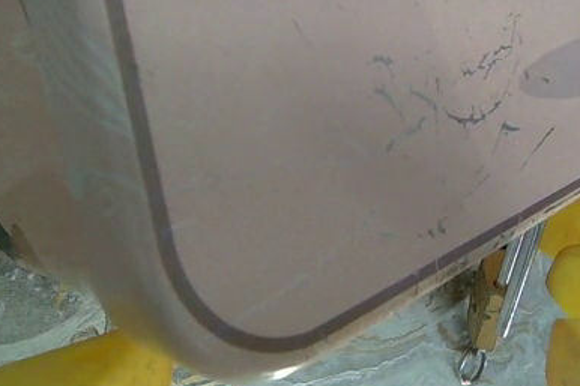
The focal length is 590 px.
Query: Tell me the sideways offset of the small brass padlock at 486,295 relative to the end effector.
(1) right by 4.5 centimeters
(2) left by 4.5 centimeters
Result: (1) right by 4.5 centimeters
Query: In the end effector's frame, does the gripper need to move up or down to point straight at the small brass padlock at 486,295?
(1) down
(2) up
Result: (1) down
